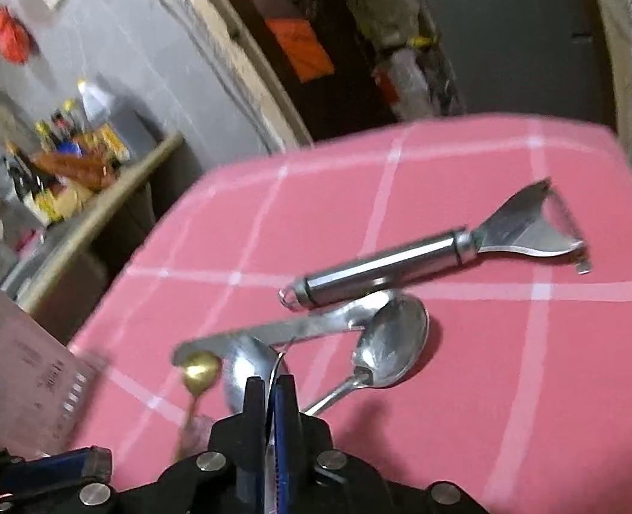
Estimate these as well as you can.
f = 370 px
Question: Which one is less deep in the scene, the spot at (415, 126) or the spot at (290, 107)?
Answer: The nearer one is the spot at (415, 126).

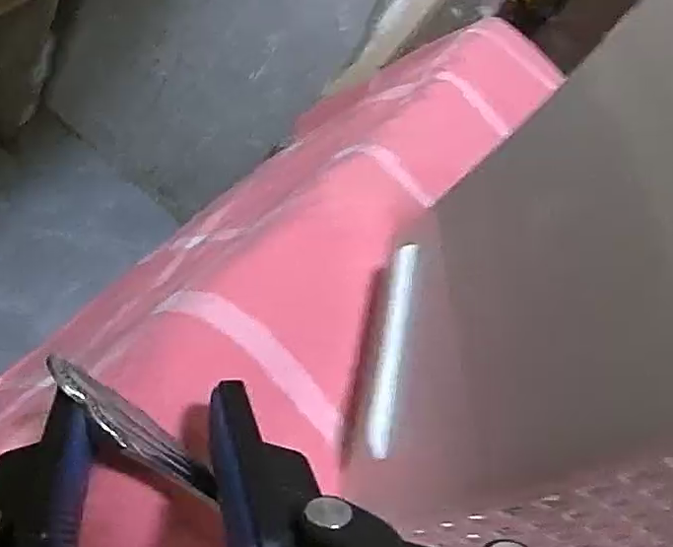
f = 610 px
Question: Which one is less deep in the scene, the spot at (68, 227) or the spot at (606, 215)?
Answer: The nearer one is the spot at (606, 215).

